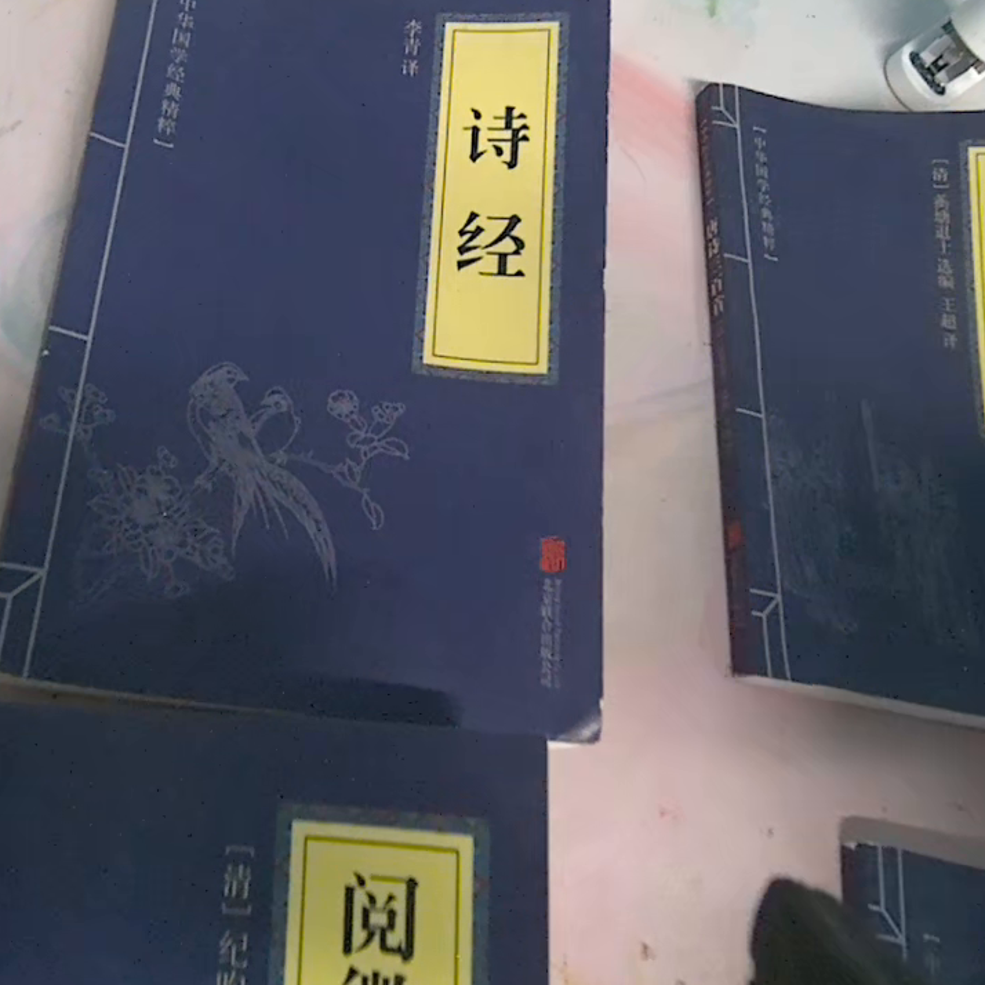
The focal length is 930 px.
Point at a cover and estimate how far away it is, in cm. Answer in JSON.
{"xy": [305, 511], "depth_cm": 20.2}
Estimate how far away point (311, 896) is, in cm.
15.2
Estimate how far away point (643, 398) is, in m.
0.259
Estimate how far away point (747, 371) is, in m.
0.264
